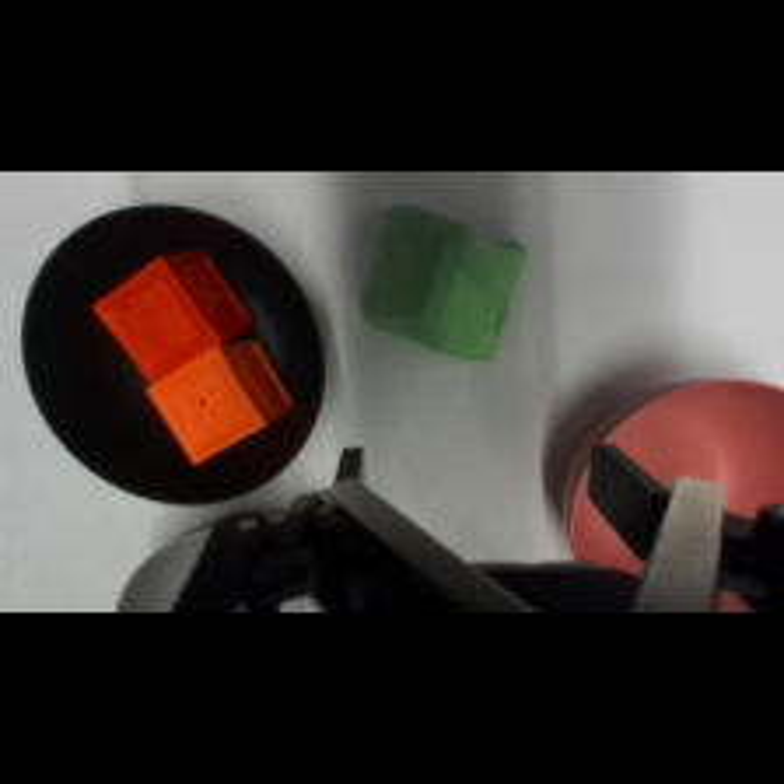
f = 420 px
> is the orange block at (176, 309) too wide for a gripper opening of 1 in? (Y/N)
Y
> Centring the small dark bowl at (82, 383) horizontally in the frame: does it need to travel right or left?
Right
